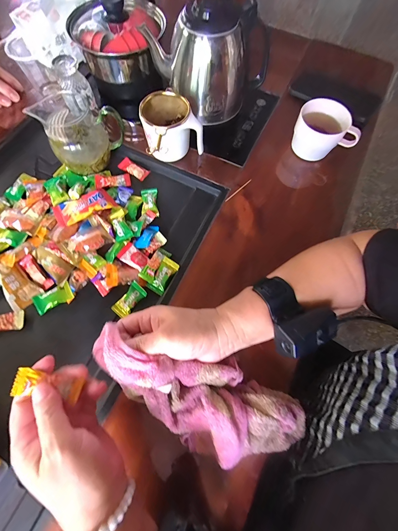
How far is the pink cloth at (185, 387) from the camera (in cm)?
25.5
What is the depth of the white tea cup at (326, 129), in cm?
40.5
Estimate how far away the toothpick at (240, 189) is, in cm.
40.0
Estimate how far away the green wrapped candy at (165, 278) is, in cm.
34.8
